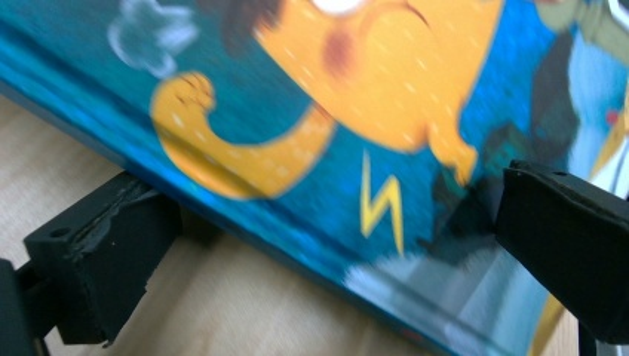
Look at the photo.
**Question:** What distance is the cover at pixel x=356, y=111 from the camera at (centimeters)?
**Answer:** 8.6cm

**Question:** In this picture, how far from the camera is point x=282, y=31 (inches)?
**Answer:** 3.2in

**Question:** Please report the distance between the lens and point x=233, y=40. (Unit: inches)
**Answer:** 3.1in

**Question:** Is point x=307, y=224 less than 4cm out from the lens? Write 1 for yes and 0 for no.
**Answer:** 0

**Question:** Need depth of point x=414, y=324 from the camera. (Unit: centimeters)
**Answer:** 8.8cm

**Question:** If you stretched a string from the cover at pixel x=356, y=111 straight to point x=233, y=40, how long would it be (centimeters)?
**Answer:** 3.6cm

